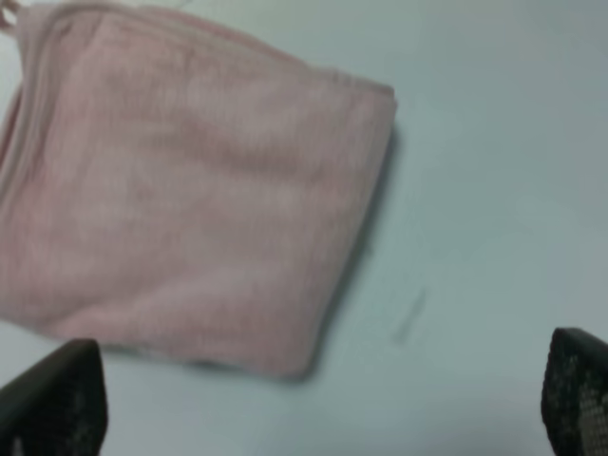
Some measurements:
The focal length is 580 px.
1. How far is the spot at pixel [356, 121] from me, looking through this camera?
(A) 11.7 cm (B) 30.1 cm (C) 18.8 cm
B
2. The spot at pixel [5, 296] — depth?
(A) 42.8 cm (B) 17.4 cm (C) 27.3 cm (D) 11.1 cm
C
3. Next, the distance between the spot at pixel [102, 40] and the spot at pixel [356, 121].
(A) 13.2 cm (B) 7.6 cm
A
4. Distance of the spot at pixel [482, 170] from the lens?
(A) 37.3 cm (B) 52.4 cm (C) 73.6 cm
A
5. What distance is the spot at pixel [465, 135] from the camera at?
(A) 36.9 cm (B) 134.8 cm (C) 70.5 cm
A
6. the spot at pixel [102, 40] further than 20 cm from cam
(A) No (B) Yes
B
